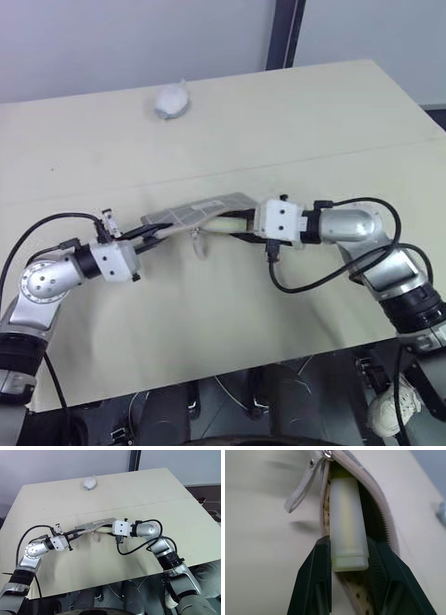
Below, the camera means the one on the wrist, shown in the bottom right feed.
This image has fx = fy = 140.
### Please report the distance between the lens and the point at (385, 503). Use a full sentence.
The distance between the lens and the point at (385, 503) is 8.6 cm.

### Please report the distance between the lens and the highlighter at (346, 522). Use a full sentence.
The distance between the lens and the highlighter at (346, 522) is 8.9 cm.

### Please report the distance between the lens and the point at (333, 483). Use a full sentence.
The distance between the lens and the point at (333, 483) is 10.7 cm.

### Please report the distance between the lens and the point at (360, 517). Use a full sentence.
The distance between the lens and the point at (360, 517) is 9.3 cm.

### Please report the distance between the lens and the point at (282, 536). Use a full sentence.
The distance between the lens and the point at (282, 536) is 14.5 cm.

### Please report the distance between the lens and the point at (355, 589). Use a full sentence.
The distance between the lens and the point at (355, 589) is 8.9 cm.

